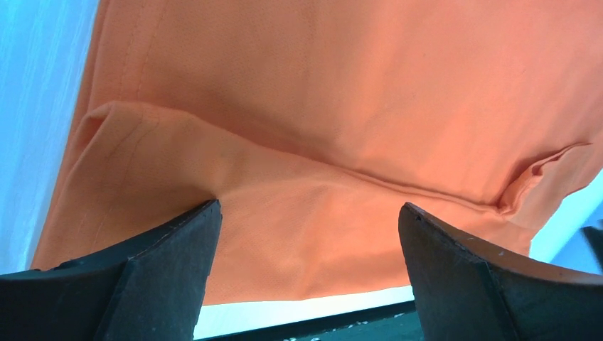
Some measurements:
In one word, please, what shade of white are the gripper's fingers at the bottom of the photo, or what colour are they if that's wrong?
Black
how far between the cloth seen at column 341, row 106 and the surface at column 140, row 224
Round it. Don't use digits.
Eleven centimetres.
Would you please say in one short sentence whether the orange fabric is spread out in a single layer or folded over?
The orange fabric is folded over.
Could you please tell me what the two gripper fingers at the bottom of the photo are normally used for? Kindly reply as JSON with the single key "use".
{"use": "grasping and holding objects"}
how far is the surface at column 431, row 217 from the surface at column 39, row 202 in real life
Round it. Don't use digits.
Fifteen centimetres.
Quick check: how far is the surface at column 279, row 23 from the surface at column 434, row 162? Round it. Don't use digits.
Sixteen centimetres.
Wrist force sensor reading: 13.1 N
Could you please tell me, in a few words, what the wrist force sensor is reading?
It reads 13.1 N.
